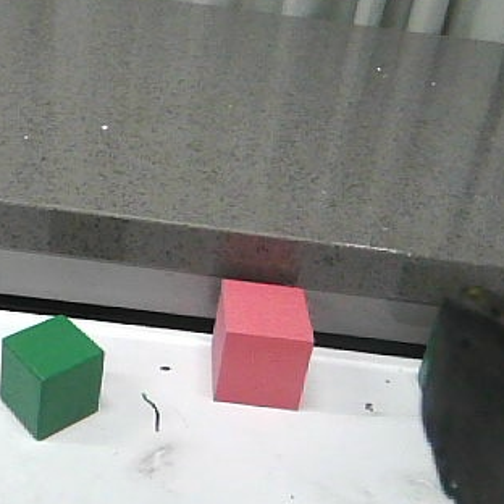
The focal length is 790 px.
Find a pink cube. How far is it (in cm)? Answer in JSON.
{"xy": [264, 327], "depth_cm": 52.9}
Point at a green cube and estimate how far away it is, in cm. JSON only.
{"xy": [52, 367], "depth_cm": 48.7}
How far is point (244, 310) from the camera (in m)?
0.54
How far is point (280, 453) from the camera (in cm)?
51.2
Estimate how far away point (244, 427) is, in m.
0.53
